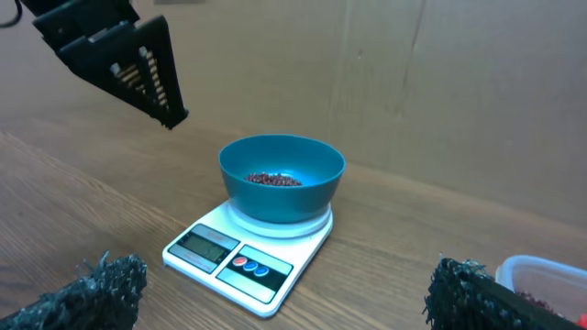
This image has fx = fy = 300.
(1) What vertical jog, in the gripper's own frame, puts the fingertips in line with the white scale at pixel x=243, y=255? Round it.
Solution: down by 17 centimetres
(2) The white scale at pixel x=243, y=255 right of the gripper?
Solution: no
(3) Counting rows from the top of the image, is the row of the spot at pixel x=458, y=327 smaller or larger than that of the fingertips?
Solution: larger
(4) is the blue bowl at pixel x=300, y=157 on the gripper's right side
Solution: yes
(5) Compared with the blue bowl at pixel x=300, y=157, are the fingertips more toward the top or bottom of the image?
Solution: bottom
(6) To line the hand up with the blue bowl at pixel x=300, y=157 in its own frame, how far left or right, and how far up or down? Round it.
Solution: right by 1 centimetre and down by 12 centimetres
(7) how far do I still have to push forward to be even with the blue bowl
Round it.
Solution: 36 centimetres
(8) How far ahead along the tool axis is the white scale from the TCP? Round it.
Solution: 19 centimetres
